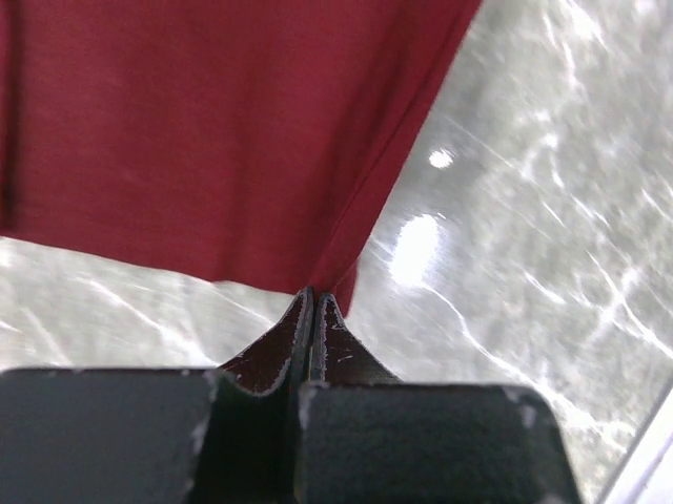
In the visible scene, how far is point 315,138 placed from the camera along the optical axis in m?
0.186

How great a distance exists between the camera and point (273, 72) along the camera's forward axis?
178mm

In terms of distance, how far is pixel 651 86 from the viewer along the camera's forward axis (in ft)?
0.598

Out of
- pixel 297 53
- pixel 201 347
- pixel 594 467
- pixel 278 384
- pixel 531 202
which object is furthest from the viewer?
pixel 594 467

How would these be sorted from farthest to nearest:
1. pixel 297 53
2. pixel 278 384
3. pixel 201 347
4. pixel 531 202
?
pixel 201 347 > pixel 531 202 > pixel 297 53 > pixel 278 384

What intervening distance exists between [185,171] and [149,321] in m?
0.081

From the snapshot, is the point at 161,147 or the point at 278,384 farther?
the point at 161,147

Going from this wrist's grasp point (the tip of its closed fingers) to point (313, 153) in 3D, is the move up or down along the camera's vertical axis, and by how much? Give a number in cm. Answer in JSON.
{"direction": "up", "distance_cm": 6.4}

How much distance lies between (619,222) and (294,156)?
0.161 meters

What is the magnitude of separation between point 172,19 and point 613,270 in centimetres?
23.8

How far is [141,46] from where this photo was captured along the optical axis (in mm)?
174

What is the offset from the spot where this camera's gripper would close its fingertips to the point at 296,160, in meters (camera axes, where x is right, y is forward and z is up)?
(-0.012, 0.040, 0.061)

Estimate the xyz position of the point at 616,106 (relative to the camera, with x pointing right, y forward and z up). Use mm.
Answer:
(128, 184, 67)

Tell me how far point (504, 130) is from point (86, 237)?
204 mm

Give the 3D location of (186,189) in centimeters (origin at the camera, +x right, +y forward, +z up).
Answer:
(-6.9, 19.2, 3.0)

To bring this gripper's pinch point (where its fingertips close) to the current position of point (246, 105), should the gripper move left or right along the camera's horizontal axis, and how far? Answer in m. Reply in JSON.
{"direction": "left", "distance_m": 0.033}

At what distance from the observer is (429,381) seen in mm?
224

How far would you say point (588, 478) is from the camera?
0.803 feet

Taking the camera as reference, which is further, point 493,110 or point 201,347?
point 201,347

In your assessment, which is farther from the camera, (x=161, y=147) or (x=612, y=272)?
(x=612, y=272)

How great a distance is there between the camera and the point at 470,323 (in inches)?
8.44

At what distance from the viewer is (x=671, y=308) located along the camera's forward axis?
0.213 m

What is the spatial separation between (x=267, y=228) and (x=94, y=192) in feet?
0.271

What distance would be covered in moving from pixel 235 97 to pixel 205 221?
0.192 feet

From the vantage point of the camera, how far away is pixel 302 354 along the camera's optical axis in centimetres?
9.1

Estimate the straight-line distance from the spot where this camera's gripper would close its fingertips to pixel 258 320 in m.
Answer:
0.074

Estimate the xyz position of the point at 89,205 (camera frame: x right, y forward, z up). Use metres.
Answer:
(-0.116, 0.193, 0.023)
